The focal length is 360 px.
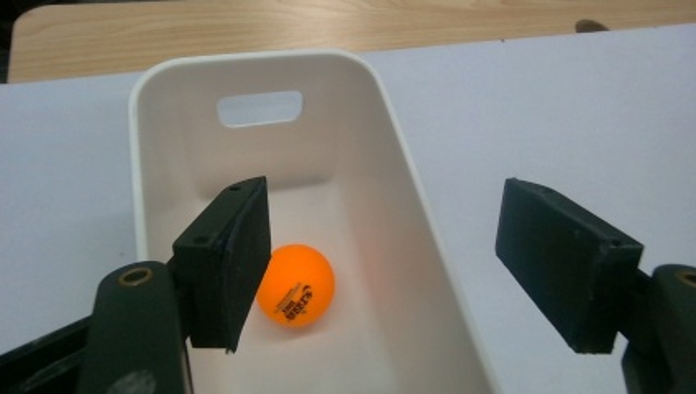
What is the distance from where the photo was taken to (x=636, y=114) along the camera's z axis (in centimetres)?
31.8

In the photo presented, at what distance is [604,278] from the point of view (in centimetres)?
7.1

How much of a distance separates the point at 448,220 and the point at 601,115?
0.621ft

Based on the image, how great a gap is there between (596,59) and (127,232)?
424 millimetres

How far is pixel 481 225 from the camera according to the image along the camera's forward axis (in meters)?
0.244

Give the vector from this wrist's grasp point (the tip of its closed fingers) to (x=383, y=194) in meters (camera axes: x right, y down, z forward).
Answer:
(0.006, -0.003, 0.052)

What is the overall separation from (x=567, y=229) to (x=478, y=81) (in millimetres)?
259

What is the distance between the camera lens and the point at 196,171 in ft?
0.636

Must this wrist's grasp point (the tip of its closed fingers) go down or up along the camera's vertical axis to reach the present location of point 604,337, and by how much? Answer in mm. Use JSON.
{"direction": "down", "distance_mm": 28}

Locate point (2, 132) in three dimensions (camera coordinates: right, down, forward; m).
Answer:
(-0.212, -0.040, 0.217)

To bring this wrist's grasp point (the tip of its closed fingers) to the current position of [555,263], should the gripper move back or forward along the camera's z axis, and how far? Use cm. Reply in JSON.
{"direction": "back", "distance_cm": 2.9}

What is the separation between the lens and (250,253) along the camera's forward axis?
8.6 cm

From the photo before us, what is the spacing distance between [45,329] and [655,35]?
572 mm

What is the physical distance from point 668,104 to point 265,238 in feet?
1.345

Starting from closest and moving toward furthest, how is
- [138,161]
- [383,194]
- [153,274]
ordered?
[153,274]
[138,161]
[383,194]

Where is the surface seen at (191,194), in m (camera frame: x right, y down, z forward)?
(-0.089, -0.002, 0.202)

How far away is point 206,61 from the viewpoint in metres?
0.145

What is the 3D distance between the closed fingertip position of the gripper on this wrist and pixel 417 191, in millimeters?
26

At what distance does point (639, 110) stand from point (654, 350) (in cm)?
34.9

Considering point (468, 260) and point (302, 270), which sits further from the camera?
point (468, 260)

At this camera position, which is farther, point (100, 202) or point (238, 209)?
point (100, 202)

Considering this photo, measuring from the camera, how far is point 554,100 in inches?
12.15

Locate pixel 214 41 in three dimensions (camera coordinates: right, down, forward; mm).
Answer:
(-116, -135, 308)

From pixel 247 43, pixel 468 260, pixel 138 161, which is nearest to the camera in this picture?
pixel 138 161

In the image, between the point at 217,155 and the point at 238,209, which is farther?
the point at 217,155

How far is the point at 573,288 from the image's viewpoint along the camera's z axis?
77 millimetres

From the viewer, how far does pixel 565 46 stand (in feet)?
1.132
